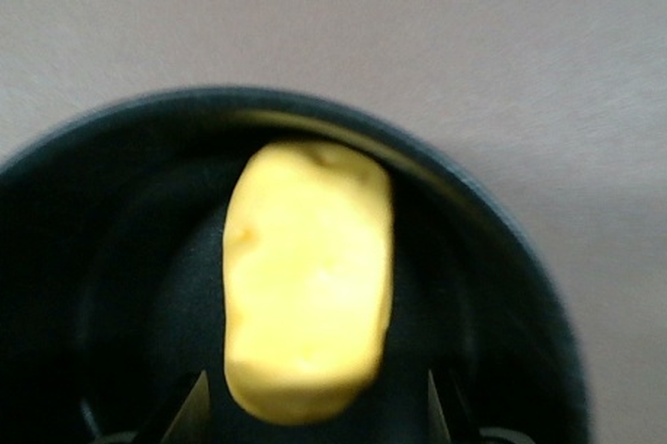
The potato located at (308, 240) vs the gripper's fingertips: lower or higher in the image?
Higher
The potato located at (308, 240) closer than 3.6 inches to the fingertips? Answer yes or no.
Yes
